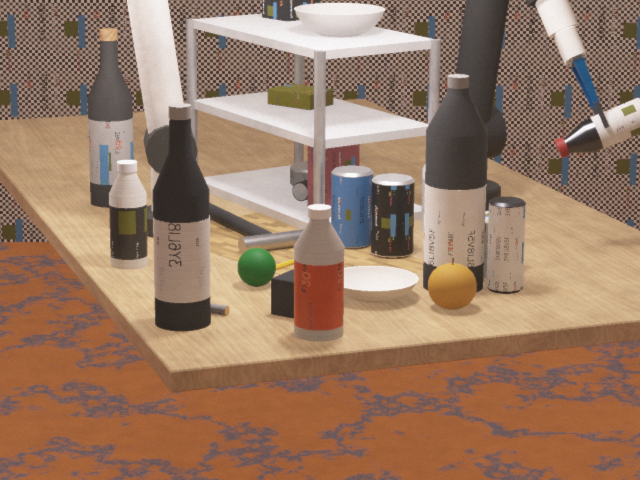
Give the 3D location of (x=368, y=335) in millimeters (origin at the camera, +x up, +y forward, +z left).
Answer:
(-128, 2388, -65)

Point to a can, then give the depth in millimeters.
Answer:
(506,244), 2556 millimeters

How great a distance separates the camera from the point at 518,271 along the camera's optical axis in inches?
101.30

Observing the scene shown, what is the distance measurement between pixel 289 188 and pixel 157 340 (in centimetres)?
83.1

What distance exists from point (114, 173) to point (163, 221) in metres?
0.702

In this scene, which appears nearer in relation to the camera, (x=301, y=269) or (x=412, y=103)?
(x=301, y=269)

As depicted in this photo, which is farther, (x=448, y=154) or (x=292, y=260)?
(x=292, y=260)

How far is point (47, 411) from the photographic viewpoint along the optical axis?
13.903 ft

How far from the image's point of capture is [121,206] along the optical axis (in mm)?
2667

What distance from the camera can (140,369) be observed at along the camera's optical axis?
4535 mm

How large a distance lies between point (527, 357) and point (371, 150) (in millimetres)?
1289

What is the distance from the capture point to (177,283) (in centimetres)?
238.3

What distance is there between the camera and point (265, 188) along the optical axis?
10.320ft

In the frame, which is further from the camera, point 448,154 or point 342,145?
point 342,145

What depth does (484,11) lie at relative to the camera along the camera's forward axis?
9.664ft

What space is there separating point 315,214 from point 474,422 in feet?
6.358

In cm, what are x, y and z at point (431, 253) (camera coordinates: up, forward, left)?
(-1.9, 257.3, -16.0)

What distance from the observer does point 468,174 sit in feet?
8.298
